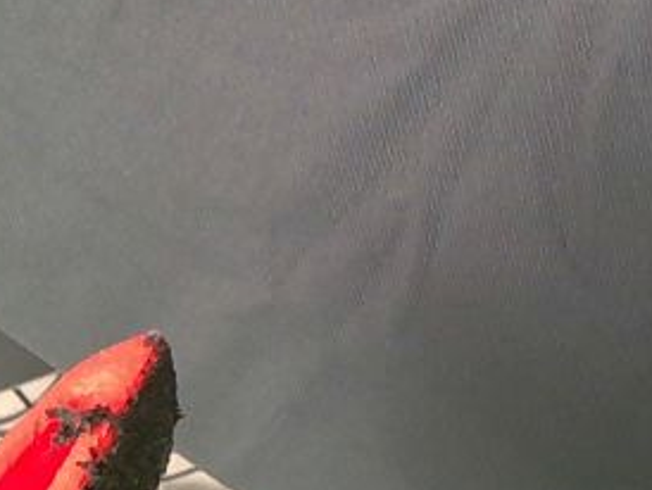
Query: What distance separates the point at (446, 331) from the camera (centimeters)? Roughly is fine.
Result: Roughly 22 cm
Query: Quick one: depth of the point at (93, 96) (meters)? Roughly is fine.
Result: Roughly 0.21 m
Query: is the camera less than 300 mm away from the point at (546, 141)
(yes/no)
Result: Yes
